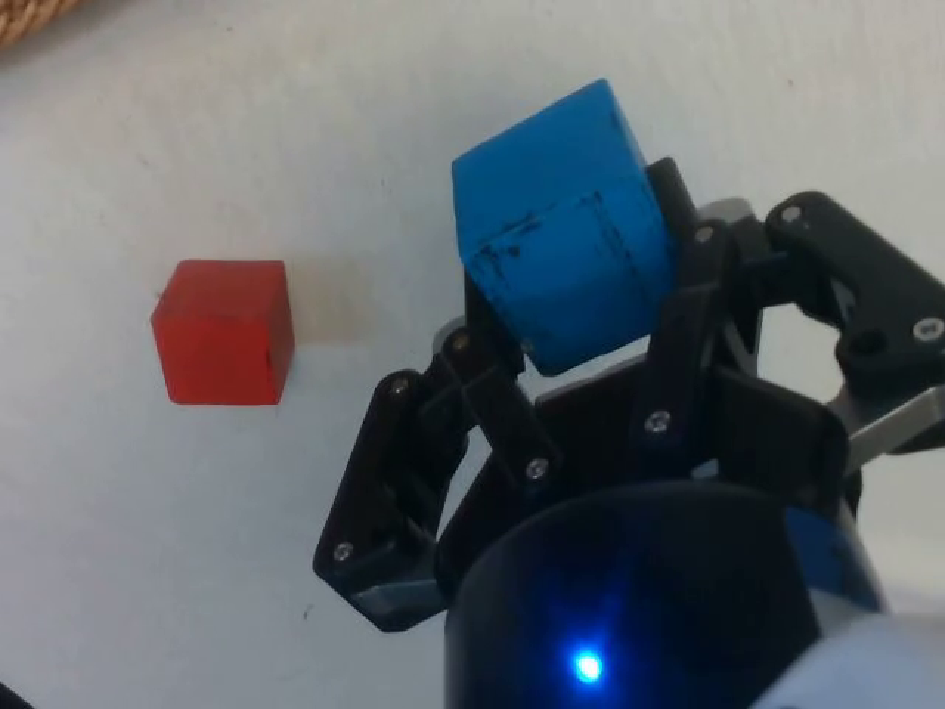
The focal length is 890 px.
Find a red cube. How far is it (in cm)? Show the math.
Pixel: (222, 321)
Endpoints: (222, 262), (222, 403)
Apparent size = 403 − 262 = 141 px
Real size ≈ 6.5 cm
Depth = focal length × real size ÷ apparent size = 890 × 6.5 ÷ 141 = 41.0 cm
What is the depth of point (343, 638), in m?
0.60
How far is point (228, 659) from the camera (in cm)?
60.9
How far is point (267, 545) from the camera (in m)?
0.54
